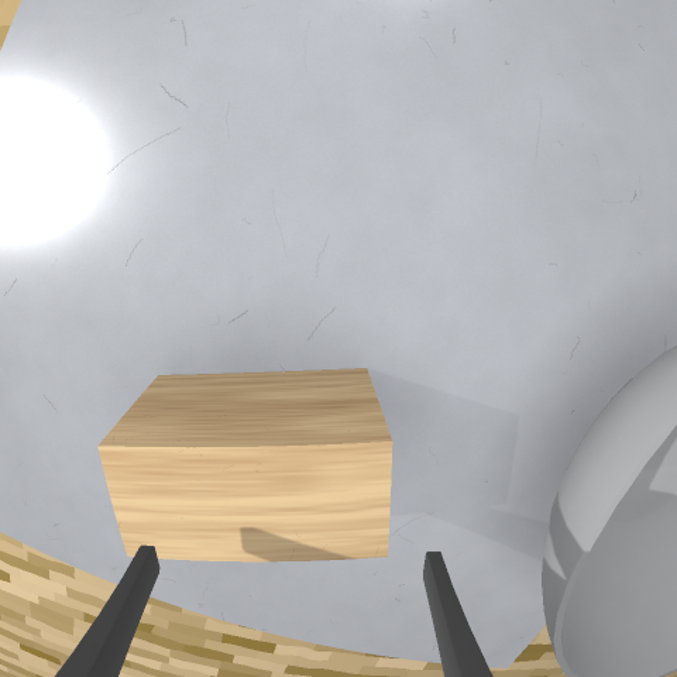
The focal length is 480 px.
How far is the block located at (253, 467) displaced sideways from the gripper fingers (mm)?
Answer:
Left 11 mm.
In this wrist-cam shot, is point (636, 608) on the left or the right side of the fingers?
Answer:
Right.
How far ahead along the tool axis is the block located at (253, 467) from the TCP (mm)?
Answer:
About 23 mm.
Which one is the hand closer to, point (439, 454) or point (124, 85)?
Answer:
Point (439, 454).
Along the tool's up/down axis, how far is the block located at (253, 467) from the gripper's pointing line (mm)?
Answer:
Up 16 mm.
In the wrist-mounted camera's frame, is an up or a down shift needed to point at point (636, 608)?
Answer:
Down.
